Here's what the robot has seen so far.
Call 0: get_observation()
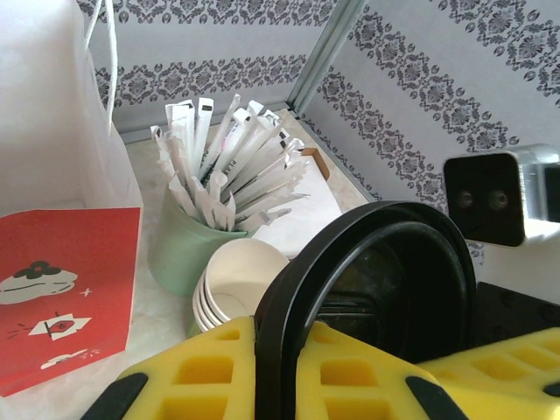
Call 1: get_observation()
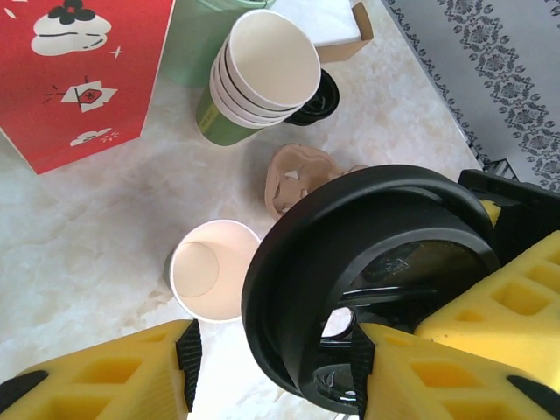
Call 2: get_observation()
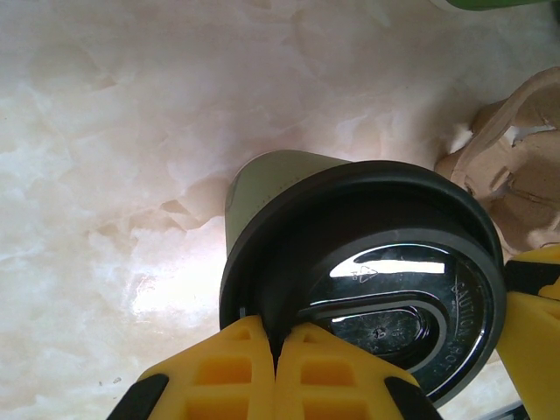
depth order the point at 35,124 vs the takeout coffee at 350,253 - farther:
the point at 35,124
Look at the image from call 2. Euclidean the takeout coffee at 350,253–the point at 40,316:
194 millimetres
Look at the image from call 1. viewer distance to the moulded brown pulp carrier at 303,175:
470 millimetres
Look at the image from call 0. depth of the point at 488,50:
536 millimetres
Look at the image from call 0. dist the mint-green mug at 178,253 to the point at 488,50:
558 millimetres
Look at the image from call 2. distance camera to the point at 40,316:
192 millimetres
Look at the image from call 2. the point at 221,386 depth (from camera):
61 millimetres
